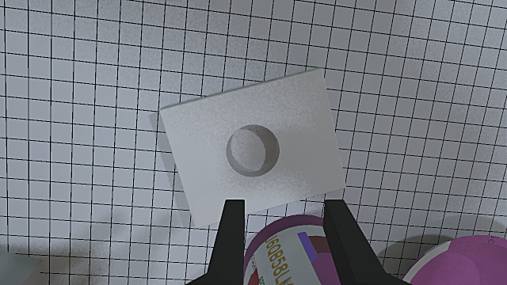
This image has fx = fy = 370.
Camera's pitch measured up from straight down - 13°
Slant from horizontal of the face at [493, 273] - 48°
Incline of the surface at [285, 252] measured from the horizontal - 90°
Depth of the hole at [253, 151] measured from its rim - 1.0 cm
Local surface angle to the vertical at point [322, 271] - 0°
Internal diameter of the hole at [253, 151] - 2.8 cm
